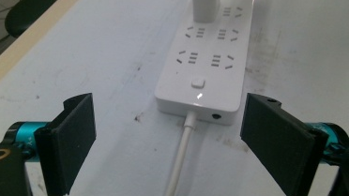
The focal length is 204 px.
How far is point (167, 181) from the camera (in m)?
0.195
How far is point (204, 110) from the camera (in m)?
0.202
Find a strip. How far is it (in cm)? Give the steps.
Position in the image: (206, 69)
Edge pixels: (168, 55), (245, 64)
Size in pixels = √((245 − 168)² + (64 − 55)²) = 78 px
True size ≈ 8.6 cm
Distance = focal length × true size / size in pixels = 204 × 8.6 / 78 = 22.5 cm
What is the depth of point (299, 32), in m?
0.264
